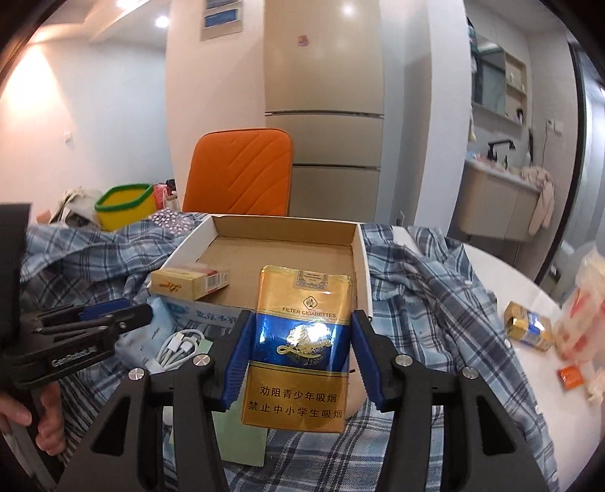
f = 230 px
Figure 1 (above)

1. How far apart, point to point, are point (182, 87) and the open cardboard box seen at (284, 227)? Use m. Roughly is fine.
1.64
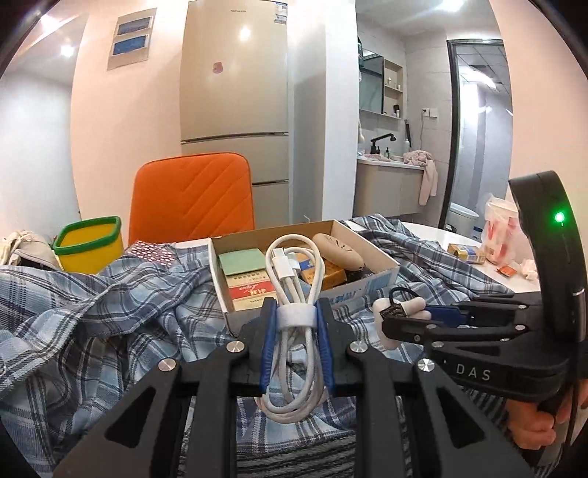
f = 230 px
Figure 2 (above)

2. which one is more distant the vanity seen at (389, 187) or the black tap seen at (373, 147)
black tap
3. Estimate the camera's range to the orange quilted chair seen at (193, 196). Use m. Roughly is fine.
0.50
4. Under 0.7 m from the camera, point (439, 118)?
no
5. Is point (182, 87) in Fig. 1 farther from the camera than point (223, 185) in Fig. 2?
yes
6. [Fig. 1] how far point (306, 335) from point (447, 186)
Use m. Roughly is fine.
1.23
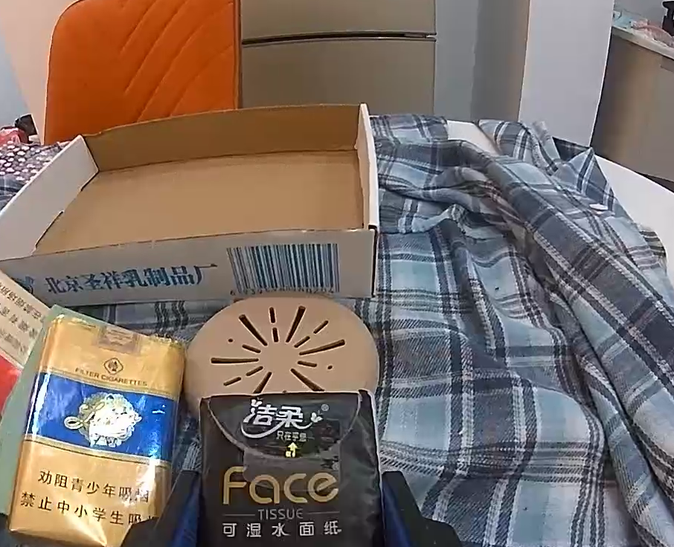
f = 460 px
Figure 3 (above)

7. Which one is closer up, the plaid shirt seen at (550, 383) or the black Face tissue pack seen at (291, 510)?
black Face tissue pack
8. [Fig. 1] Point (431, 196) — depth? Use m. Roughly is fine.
1.05
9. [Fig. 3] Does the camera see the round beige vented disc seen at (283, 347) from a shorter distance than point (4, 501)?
no
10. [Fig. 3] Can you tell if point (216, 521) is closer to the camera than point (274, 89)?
yes
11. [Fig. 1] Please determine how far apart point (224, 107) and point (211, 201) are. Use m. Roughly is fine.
1.12
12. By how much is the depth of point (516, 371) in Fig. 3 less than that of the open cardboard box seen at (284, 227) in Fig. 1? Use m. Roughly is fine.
0.17
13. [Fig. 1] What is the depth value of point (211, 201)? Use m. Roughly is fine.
0.58
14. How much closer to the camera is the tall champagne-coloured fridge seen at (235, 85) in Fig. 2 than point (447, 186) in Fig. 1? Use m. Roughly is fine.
0.18
